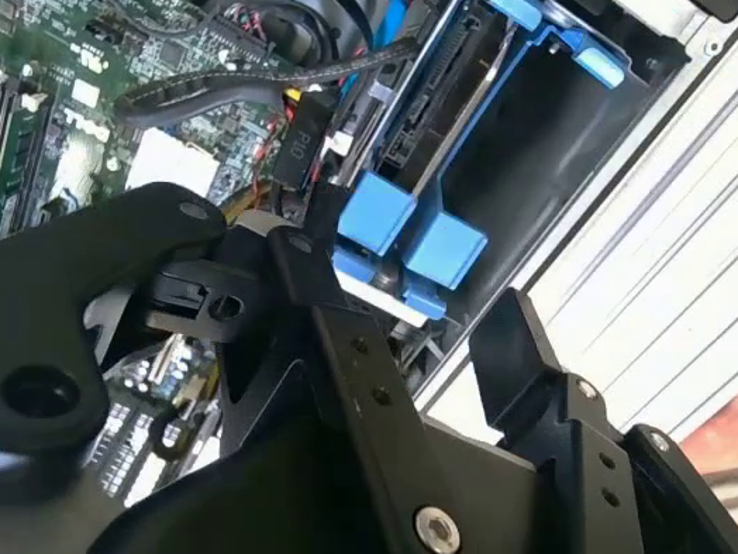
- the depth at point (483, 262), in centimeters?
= 23.6
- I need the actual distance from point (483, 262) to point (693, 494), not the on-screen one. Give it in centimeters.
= 14.3
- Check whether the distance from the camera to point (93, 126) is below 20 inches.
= Yes.
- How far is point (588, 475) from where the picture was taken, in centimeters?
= 8.7
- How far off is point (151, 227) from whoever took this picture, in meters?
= 0.096
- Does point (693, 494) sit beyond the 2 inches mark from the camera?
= Yes.
